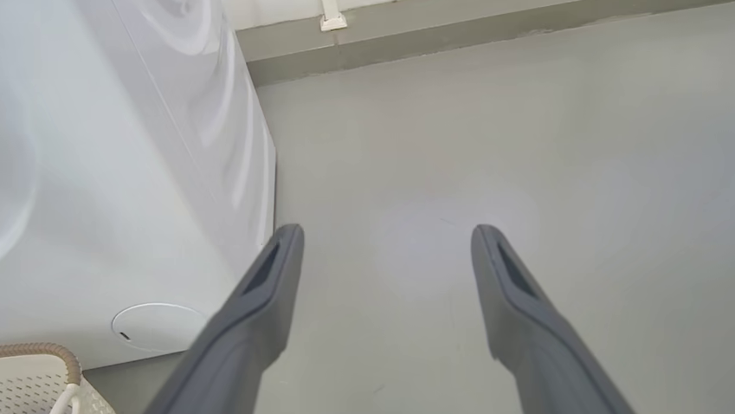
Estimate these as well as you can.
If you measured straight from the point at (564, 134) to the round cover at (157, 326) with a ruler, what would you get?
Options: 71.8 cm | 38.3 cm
71.8 cm
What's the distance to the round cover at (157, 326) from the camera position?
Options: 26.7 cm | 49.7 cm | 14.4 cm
49.7 cm
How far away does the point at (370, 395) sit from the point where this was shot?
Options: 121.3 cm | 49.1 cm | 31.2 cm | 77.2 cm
49.1 cm
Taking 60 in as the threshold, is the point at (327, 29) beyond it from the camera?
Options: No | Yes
No
